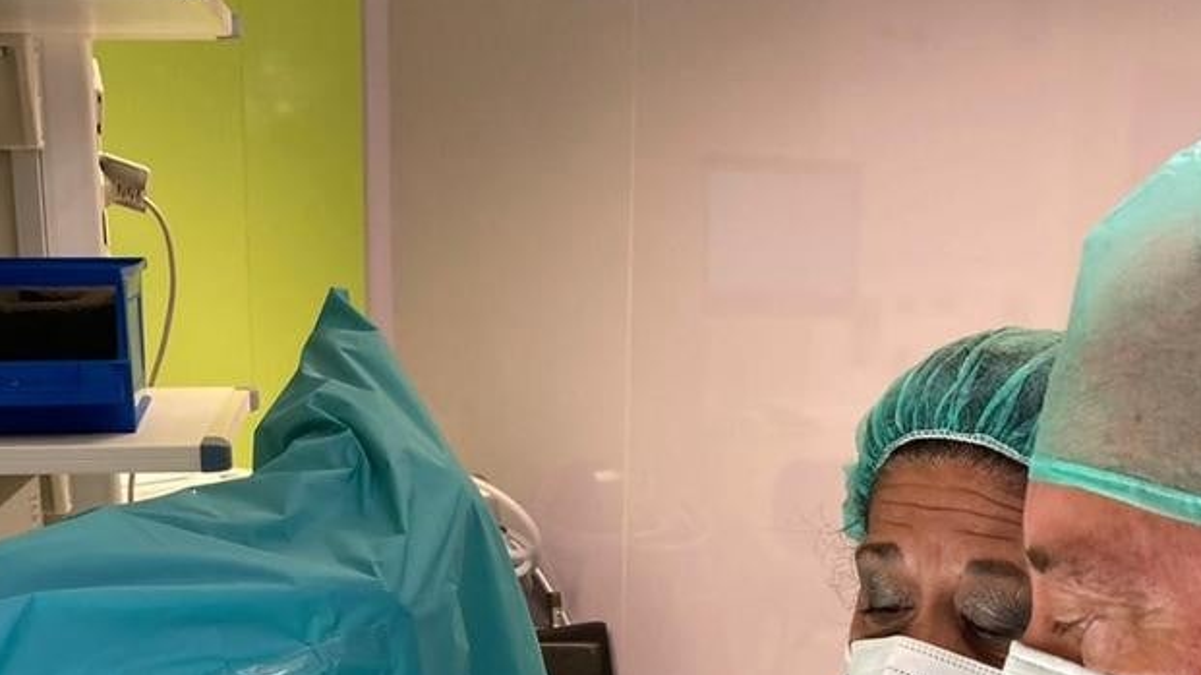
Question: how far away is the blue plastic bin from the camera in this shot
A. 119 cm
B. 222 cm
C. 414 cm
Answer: A

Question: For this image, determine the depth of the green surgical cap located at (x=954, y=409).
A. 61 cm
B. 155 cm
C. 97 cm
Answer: C

